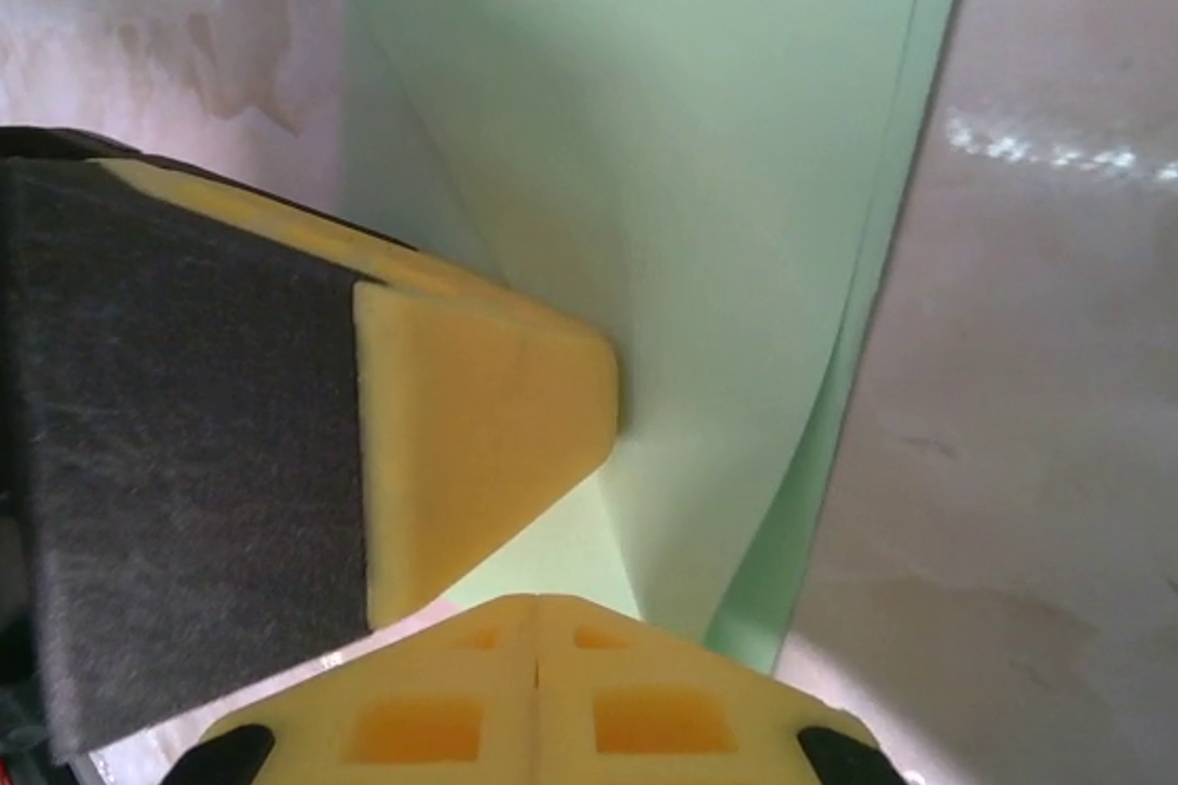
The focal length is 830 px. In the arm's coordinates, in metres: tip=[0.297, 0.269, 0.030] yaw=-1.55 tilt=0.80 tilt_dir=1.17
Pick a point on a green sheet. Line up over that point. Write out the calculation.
Green sheet: at (647, 34)
Spot straight below the gripper: (652, 575)
Offset right in the picture ≈ -0.001 m
Offset up in the picture ≈ 0.068 m
Picture right, in the arm's axes = (cos(yaw), sin(yaw)) = (cos(-1.55), sin(-1.55)) = (0.021, -1.000)
Picture up, in the arm's axes = (-sin(yaw), cos(yaw)) = (1.000, 0.021)
Move = offset right * picture right + offset up * picture up = -0.001 * (0.021, -1.000) + 0.068 * (1.000, 0.021) = (0.068, 0.002) m
Goal = tip + move = (0.297, 0.269) + (0.068, 0.002) = (0.365, 0.271) m
Distance to move = sqrt(0.068^2 + 0.002^2) = 0.068 m
Lined up before moving (within 0.02 m)? 0.068 >= 0.02, so no
